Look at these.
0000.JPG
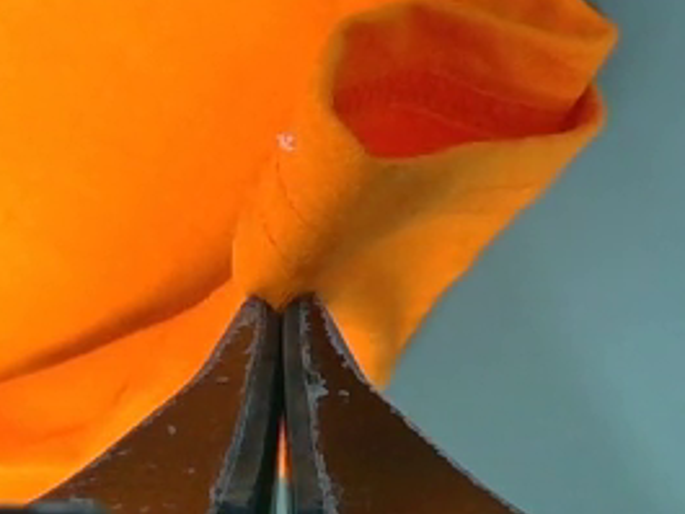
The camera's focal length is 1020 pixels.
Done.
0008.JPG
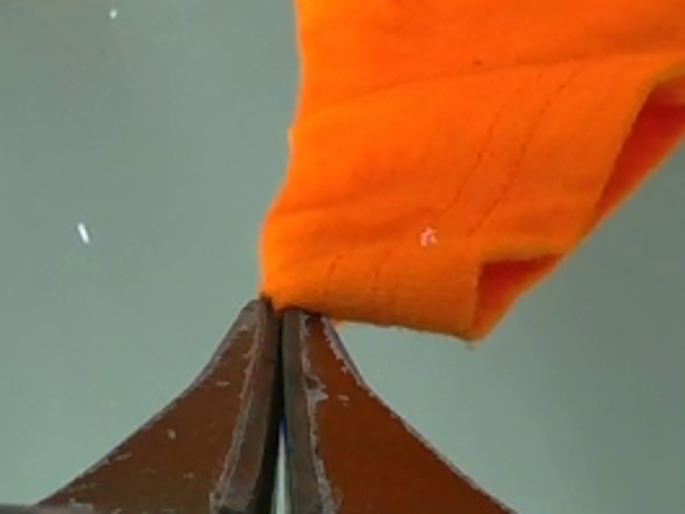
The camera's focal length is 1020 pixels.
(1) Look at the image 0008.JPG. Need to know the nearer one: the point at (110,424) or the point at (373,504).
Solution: the point at (373,504)
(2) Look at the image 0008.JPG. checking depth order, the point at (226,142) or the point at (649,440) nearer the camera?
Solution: the point at (649,440)
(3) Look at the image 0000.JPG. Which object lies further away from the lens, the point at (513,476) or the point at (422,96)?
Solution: the point at (513,476)
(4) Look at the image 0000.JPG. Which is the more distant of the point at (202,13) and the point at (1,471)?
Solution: the point at (1,471)
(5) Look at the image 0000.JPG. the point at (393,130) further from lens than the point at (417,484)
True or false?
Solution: true
